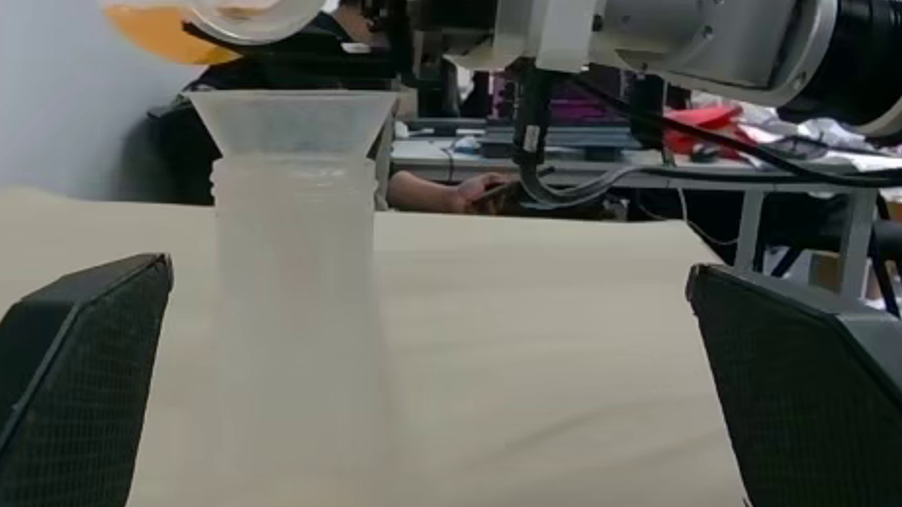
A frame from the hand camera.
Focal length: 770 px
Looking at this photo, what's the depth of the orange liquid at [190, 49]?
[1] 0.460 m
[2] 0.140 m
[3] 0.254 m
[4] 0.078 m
[3] 0.254 m
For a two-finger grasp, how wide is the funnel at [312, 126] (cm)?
1.6 cm.
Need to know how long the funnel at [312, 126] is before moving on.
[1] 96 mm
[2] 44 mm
[2] 44 mm
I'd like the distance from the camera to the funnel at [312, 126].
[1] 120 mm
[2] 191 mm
[2] 191 mm
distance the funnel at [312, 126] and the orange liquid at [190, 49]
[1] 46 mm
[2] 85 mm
[2] 85 mm
